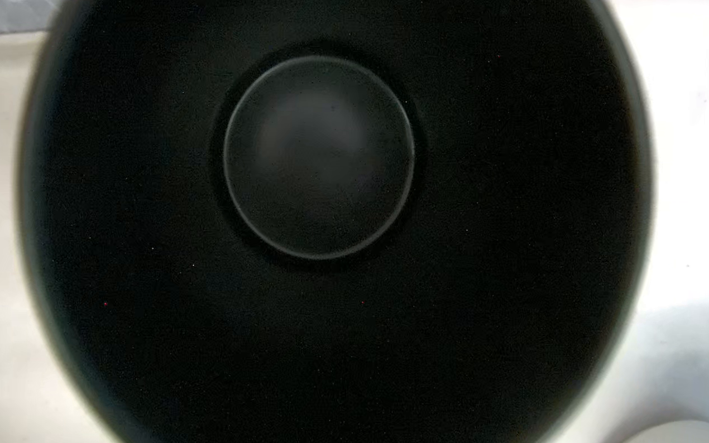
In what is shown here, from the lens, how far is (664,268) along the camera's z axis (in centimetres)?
16.8

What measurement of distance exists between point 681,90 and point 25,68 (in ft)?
0.81

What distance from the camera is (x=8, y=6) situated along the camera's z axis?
0.12 metres

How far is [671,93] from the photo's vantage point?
0.501 feet

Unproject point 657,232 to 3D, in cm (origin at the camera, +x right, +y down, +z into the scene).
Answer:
(12.6, 0.3, 16.4)

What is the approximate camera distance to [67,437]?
149mm

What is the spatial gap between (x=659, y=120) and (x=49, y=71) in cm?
19.7

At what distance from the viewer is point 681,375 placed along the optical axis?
0.18 meters

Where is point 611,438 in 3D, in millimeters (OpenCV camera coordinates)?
(111, 86, 181)

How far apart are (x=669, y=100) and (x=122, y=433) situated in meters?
0.20

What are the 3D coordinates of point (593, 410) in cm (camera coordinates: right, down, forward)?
(10.2, 7.4, 17.8)

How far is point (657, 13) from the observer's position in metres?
0.14

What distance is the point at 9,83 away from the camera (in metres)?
0.12

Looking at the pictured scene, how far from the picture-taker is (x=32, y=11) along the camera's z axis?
119mm

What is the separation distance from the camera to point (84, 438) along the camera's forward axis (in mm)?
150
